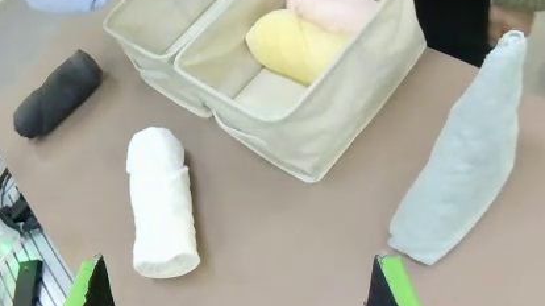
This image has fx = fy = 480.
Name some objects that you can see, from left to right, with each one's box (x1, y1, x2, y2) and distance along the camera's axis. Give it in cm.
- dark gray rolled cloth: [13, 50, 103, 138]; 89.3 cm
- white rolled towel: [126, 128, 200, 278]; 61.4 cm
- yellow rolled cloth: [246, 9, 350, 86]; 67.5 cm
- white rolled towel: [390, 32, 527, 265]; 42.6 cm

